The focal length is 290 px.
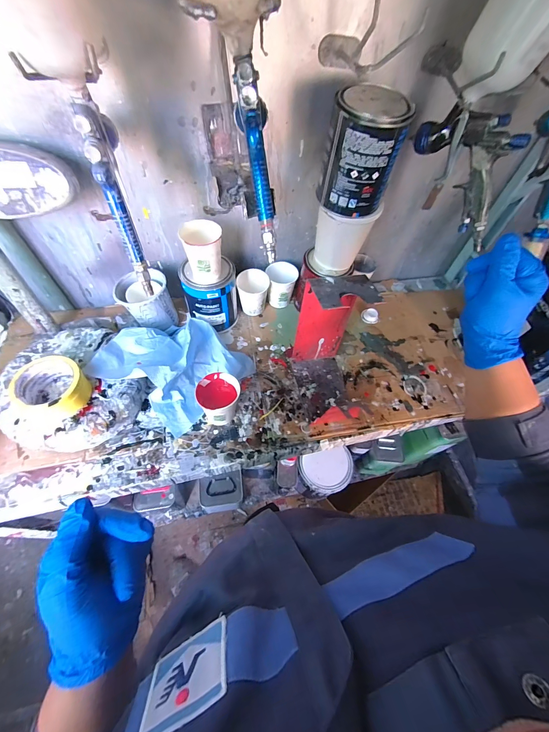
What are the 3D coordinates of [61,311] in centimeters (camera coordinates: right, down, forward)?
(-45.1, -11.5, 62.7)

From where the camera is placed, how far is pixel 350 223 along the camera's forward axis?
50.3cm

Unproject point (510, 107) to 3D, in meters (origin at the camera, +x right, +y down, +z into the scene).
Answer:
(0.408, -0.447, 0.501)

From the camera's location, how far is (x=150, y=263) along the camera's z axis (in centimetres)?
60.9

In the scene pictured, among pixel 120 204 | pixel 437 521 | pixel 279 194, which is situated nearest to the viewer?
pixel 437 521

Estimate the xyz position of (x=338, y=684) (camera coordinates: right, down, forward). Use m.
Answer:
(0.037, 0.181, 0.166)

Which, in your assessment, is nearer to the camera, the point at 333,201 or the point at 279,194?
the point at 333,201

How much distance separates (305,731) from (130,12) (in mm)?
642

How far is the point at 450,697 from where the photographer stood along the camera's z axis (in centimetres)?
13.9

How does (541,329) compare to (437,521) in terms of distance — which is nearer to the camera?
(437,521)

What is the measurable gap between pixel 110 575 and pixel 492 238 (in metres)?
0.997

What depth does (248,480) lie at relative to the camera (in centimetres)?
100.6

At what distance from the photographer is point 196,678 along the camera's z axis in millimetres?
210

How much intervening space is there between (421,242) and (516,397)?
540 millimetres

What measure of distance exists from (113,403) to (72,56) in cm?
41.0

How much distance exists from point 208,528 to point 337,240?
121.0 cm

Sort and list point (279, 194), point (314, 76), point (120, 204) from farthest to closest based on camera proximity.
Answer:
point (279, 194) > point (314, 76) > point (120, 204)

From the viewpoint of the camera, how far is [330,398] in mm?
592

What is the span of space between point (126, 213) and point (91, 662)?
1.401 feet

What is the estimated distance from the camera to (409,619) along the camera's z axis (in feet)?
0.663

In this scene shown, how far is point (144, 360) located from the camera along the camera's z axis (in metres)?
0.530

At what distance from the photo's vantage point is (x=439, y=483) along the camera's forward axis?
134.0cm

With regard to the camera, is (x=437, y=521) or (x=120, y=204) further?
(x=120, y=204)
